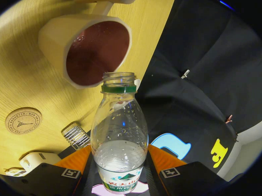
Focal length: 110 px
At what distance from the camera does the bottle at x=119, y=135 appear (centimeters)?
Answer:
About 9.2 cm.
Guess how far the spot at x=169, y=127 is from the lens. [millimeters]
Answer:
About 699 mm.
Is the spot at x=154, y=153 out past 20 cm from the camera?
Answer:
No.
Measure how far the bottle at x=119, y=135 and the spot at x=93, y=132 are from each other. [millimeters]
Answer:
About 28 mm.
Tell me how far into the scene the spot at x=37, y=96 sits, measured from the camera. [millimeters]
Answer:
About 158 mm.
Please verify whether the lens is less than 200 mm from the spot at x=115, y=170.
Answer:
Yes.
